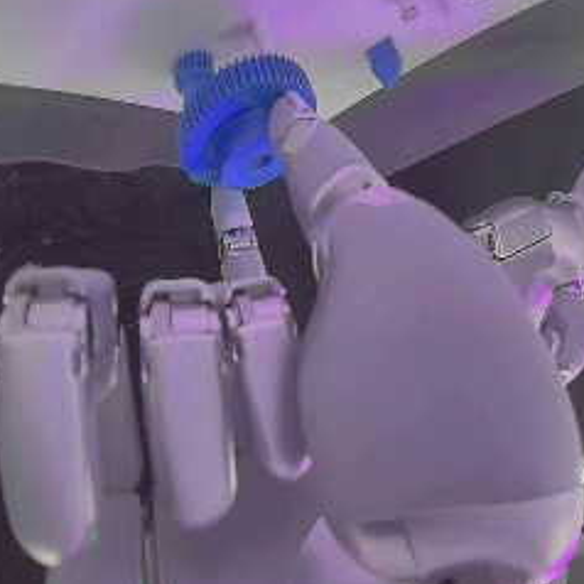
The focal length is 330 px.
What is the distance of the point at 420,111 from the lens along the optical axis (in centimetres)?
34.8

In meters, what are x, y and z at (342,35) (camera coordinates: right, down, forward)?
(0.029, -0.125, 0.174)

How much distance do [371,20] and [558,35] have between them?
0.230 metres

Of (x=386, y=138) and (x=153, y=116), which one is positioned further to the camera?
(x=386, y=138)

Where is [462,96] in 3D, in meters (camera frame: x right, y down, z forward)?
(0.204, -0.186, 0.334)

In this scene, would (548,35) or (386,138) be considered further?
(386,138)

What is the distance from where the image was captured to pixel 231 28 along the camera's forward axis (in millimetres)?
142

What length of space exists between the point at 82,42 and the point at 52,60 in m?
0.016

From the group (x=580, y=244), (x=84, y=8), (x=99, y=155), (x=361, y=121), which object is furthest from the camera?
(x=361, y=121)

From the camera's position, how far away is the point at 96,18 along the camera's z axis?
10.4 centimetres

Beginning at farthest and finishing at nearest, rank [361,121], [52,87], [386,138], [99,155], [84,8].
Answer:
[386,138], [361,121], [99,155], [52,87], [84,8]

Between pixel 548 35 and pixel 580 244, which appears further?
pixel 548 35

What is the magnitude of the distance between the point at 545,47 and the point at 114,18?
383 millimetres

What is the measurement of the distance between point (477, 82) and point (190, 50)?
12.23 inches

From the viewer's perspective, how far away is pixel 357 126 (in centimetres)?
33.6

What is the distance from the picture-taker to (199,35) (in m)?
0.139

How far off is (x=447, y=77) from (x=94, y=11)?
298 mm

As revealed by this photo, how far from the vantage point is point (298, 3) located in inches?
5.45

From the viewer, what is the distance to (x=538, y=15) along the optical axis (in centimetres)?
18.1

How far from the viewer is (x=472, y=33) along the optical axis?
19.9 cm

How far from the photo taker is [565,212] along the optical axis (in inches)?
6.59

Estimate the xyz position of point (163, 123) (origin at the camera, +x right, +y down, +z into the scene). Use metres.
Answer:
(-0.090, -0.090, 0.206)

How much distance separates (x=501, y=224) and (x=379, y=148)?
1.002 ft
